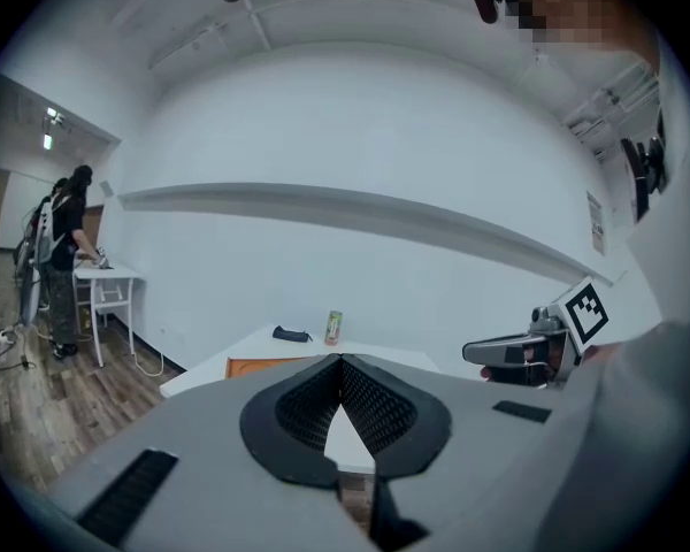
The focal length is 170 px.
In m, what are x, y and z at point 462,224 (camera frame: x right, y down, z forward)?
(0.697, -0.297, 0.894)

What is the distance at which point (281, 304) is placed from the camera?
97.9 centimetres

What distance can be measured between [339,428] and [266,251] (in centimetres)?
94.6

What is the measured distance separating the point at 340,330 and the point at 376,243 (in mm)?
530

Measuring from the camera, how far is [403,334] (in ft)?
3.10

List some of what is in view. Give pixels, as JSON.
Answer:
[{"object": "box", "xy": [257, 367]}]

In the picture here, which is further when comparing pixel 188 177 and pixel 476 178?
pixel 188 177

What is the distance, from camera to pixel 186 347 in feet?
3.37

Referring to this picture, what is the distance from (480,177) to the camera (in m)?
0.75

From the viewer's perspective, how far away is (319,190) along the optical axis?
83.8 cm

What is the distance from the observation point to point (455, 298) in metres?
0.93

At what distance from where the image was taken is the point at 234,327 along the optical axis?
1.00m

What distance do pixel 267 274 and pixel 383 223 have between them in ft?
2.43

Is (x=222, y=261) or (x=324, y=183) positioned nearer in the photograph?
(x=324, y=183)

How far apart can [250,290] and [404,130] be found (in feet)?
4.29

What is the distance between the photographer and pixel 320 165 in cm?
79.4

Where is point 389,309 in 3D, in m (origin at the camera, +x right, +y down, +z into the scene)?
(0.247, 0.190, 0.948)
